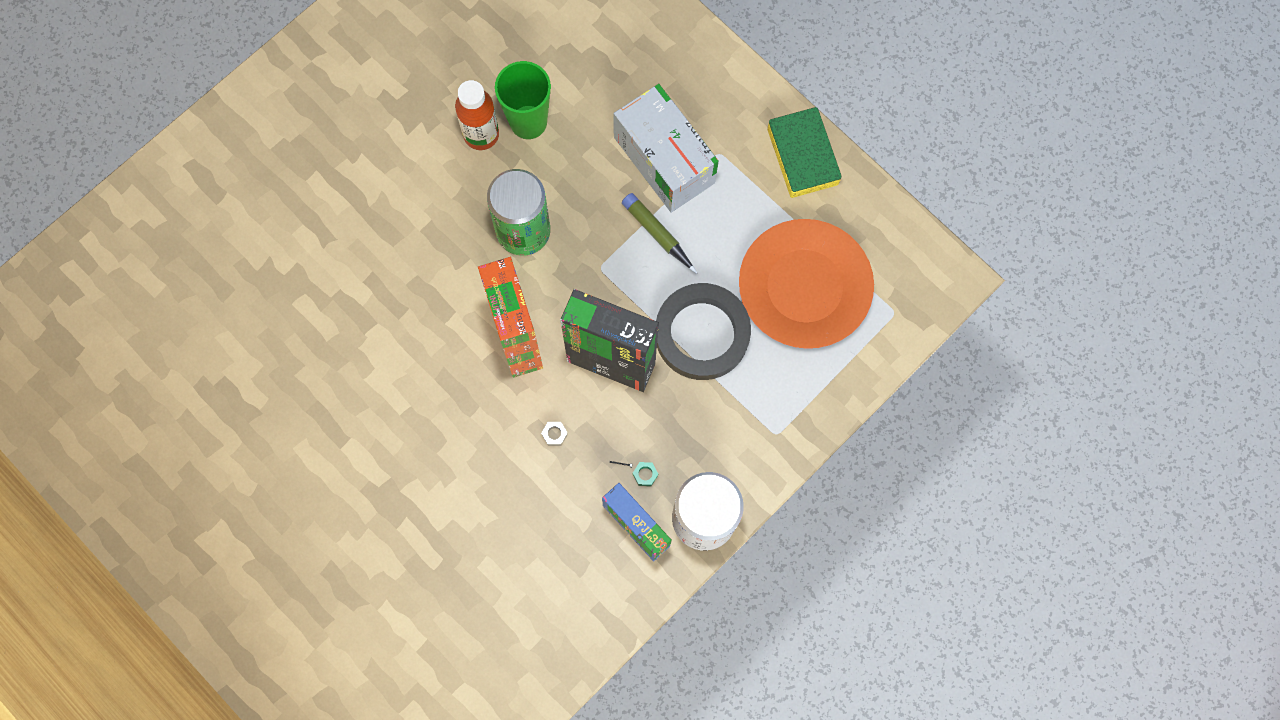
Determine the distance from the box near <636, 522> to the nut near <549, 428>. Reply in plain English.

Straight-line distance, the box near <636, 522> to the nut near <549, 428>: 0.16m.

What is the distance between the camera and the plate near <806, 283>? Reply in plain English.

The plate near <806, 283> appears at a camera distance of 1.67m.

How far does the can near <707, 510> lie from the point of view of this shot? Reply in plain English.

Measured from the camera, the can near <707, 510> is 1.50m away.

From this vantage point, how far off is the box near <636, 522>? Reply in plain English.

Along the camera's viewing axis, the box near <636, 522> is 1.53m out.

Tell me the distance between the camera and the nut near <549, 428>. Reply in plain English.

Along the camera's viewing axis, the nut near <549, 428> is 1.62m out.

